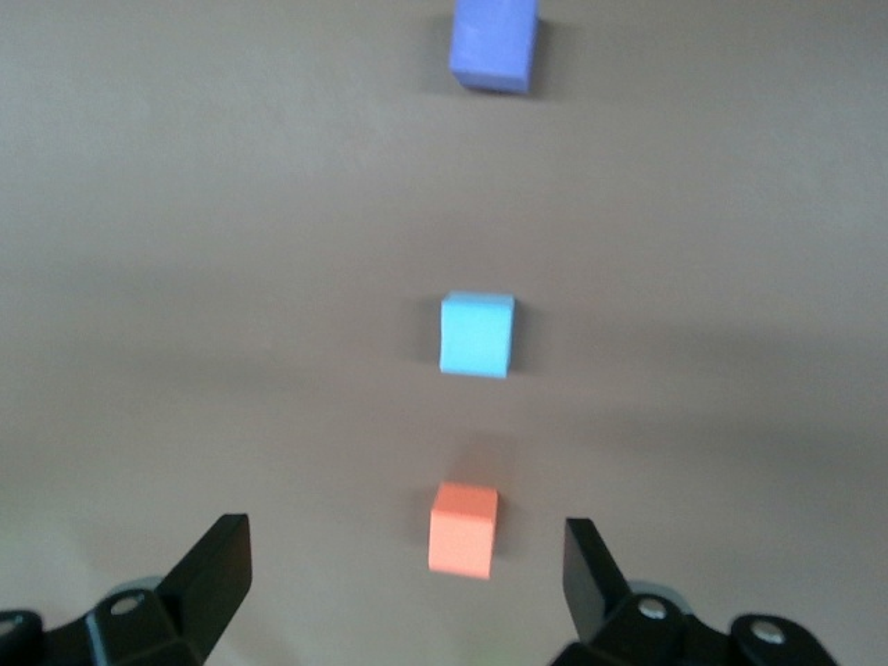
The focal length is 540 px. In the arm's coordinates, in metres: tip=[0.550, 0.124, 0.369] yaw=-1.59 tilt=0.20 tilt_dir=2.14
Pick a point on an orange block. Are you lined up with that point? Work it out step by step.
Orange block: pixel (464, 529)
Going straight down, the gripper lands at: (492, 323)
Offset right in the image ≈ -0.026 m
Offset up in the image ≈ -0.207 m
Image right, in the arm's axes = (cos(yaw), sin(yaw)) = (cos(-1.59), sin(-1.59)) = (-0.019, -1.000)
Image up, in the arm's axes = (-sin(yaw), cos(yaw)) = (1.000, -0.019)
Move = offset right * image right + offset up * image up = -0.026 * (-0.019, -1.000) + (-0.207) * (1.000, -0.019) = (-0.207, 0.030) m
Target = tip + move = (0.550, 0.124) + (-0.207, 0.030) = (0.343, 0.154) m
Distance to move = sqrt((-0.207)^2 + 0.030^2) = 0.209 m
Lined up (within 0.02 m)? 0.209 >= 0.02, so no
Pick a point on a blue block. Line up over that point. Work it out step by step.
Blue block: pixel (476, 333)
Going straight down, the gripper lands at: (492, 323)
Offset right in the image ≈ -0.014 m
Offset up in the image ≈ -0.009 m
Image right, in the arm's axes = (cos(yaw), sin(yaw)) = (cos(-1.59), sin(-1.59)) = (-0.019, -1.000)
Image up, in the arm's axes = (-sin(yaw), cos(yaw)) = (1.000, -0.019)
Move = offset right * image right + offset up * image up = -0.014 * (-0.019, -1.000) + (-0.009) * (1.000, -0.019) = (-0.009, 0.014) m
Target = tip + move = (0.550, 0.124) + (-0.009, 0.014) = (0.541, 0.138) m
Distance to move = sqrt((-0.009)^2 + 0.014^2) = 0.017 m
Lined up before the move (within 0.02 m)? 0.017 < 0.02, so yes
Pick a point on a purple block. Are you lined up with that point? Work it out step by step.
Purple block: pixel (493, 42)
Going straight down, the gripper lands at: (492, 323)
Offset right in the image ≈ 0.000 m
Offset up in the image ≈ 0.219 m
Image right, in the arm's axes = (cos(yaw), sin(yaw)) = (cos(-1.59), sin(-1.59)) = (-0.019, -1.000)
Image up, in the arm's axes = (-sin(yaw), cos(yaw)) = (1.000, -0.019)
Move = offset right * image right + offset up * image up = 0.000 * (-0.019, -1.000) + 0.219 * (1.000, -0.019) = (0.219, -0.004) m
Target = tip + move = (0.550, 0.124) + (0.219, -0.004) = (0.769, 0.120) m
Distance to move = sqrt(0.219^2 + (-0.004)^2) = 0.219 m
Lined up (within 0.02 m)? 0.219 >= 0.02, so no
